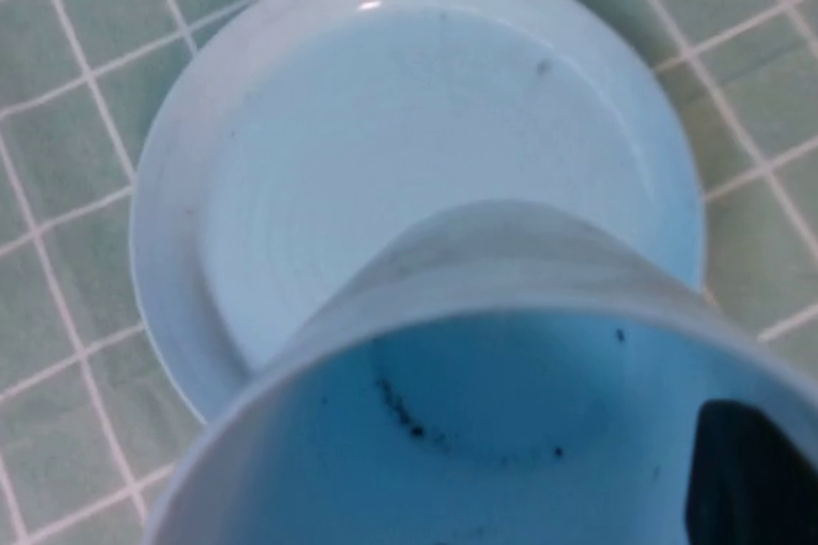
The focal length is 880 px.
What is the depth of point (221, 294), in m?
0.33
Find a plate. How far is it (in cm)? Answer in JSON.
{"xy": [334, 138], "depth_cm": 33.8}
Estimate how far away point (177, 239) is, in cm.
32.6
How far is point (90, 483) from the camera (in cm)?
31.5
